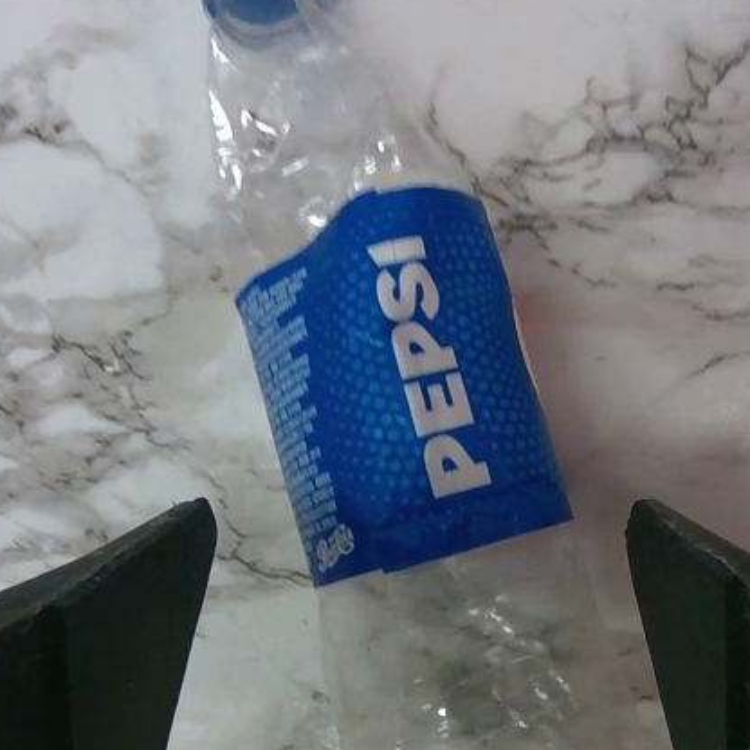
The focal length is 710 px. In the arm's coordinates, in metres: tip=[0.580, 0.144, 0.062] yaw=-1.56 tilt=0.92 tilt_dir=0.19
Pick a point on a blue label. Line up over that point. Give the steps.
Blue label: at (410, 429)
Where the gripper would land: (417, 517)
Offset right in the picture ≈ 0.001 m
Offset up in the picture ≈ 0.018 m
Picture right, in the arm's axes = (cos(yaw), sin(yaw)) = (cos(-1.56), sin(-1.56)) = (0.011, -1.000)
Picture up, in the arm's axes = (-sin(yaw), cos(yaw)) = (1.000, 0.011)
Move = offset right * picture right + offset up * picture up = 0.001 * (0.011, -1.000) + 0.018 * (1.000, 0.011) = (0.018, -0.001) m
New position = tip + move = (0.580, 0.144) + (0.018, -0.001) = (0.598, 0.143) m
Distance to move = sqrt(0.018^2 + (-0.001)^2) = 0.018 m
Lined up before moving (within 0.02 m)? 0.018 < 0.02, so yes
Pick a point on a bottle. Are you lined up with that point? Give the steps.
Bottle: at (485, 743)
Where the gripper would land: (417, 517)
Offset right in the picture ≈ 0.005 m
Offset up in the picture ≈ -0.065 m
Picture right, in the arm's axes = (cos(yaw), sin(yaw)) = (cos(-1.56), sin(-1.56)) = (0.011, -1.000)
Picture up, in the arm's axes = (-sin(yaw), cos(yaw)) = (1.000, 0.011)
Move = offset right * picture right + offset up * picture up = 0.005 * (0.011, -1.000) + (-0.065) * (1.000, 0.011) = (-0.065, -0.006) m
New position = tip + move = (0.580, 0.144) + (-0.065, -0.006) = (0.515, 0.138) m
Distance to move = sqrt((-0.065)^2 + (-0.006)^2) = 0.065 m
Lined up (within 0.02 m)? 0.065 >= 0.02, so no
